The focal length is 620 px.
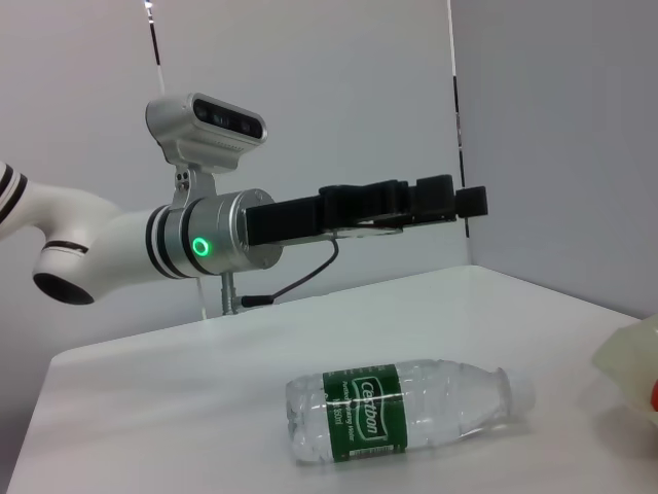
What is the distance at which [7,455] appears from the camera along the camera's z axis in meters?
0.82

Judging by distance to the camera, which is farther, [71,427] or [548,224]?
[548,224]

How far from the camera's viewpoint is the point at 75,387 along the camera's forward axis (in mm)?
661

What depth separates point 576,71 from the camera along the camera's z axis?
0.67m

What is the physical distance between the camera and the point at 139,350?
0.75 meters

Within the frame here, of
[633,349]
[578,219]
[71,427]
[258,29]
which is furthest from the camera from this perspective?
[258,29]

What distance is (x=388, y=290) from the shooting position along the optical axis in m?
0.87

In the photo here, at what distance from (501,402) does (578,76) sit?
0.39 m

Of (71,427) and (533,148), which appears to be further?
(533,148)

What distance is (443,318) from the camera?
2.395 ft

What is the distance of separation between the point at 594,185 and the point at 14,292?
27.57 inches

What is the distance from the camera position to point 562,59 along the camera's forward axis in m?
0.68

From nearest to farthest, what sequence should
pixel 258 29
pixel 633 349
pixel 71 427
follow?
pixel 633 349
pixel 71 427
pixel 258 29

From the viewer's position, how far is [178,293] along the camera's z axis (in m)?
0.85

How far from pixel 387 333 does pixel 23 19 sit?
1.858 ft

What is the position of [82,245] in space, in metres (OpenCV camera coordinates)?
(-0.186, -0.002, 0.462)

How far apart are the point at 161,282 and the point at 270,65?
0.33 metres

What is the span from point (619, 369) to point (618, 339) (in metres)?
0.03

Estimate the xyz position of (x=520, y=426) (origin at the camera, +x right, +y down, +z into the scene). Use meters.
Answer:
(0.138, 0.133, 0.468)

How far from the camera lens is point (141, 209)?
2.709ft

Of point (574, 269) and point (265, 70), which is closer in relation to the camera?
point (574, 269)

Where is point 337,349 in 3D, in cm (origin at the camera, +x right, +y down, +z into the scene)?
(0.2, 10.9, 67.0)

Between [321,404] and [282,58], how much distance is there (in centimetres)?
54.1
